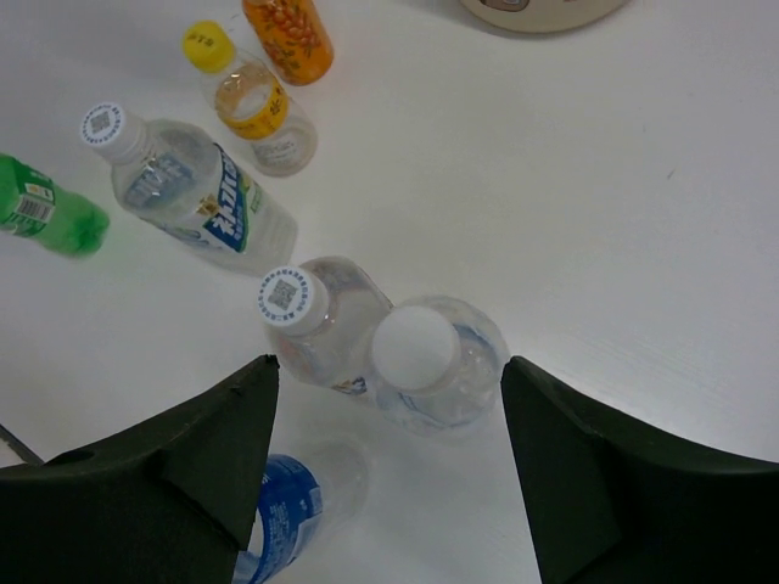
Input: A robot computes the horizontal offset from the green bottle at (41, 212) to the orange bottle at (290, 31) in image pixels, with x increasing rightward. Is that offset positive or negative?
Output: Positive
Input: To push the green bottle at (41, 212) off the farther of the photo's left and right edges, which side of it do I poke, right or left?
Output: Left
